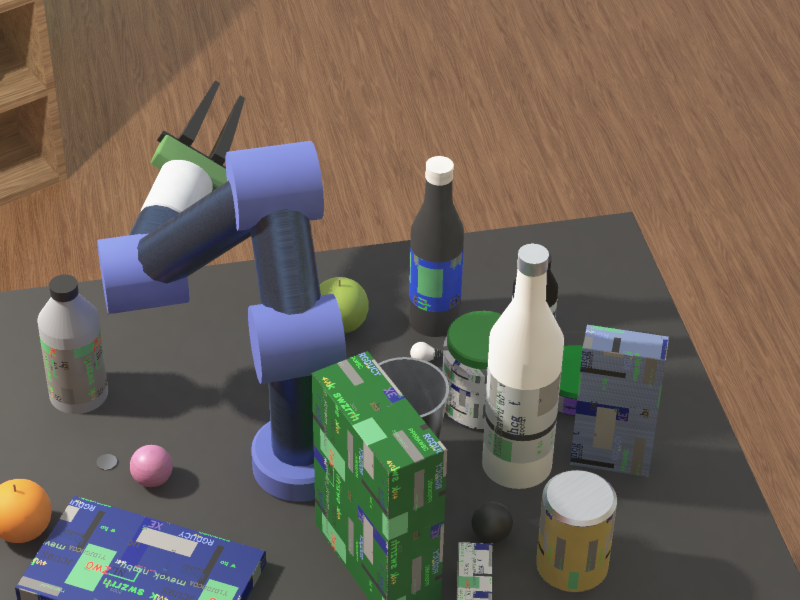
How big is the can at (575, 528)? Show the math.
Actual size ~ 12.6 cm
Edges: (568, 591), (583, 471)
Size in the image = sqrt((583 - 568)**2 + (591 - 471)**2) = 121 px
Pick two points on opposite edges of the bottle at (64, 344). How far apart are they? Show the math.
Actual size ~ 6.4 cm
Edges: (42, 348), (101, 339)
Size in the image = sqrt((101 - 42)**2 + (348 - 339)**2) = 60 px
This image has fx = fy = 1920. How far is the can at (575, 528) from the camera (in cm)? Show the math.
Distance = focal length * actual size / size in the image = 1920 * 12.6 / 121 = 199.9 cm
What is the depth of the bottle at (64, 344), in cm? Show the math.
Distance = focal length * actual size / size in the image = 1920 * 6.4 / 60 = 204.8 cm
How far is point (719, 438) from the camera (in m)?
2.118
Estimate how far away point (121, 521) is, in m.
1.992
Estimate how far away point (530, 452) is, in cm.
202.3
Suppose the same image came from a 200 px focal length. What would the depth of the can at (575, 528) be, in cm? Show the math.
Distance = focal length * actual size / size in the image = 200 * 12.6 / 121 = 20.8 cm
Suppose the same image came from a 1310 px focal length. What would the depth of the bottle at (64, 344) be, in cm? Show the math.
Distance = focal length * actual size / size in the image = 1310 * 6.4 / 60 = 139.7 cm
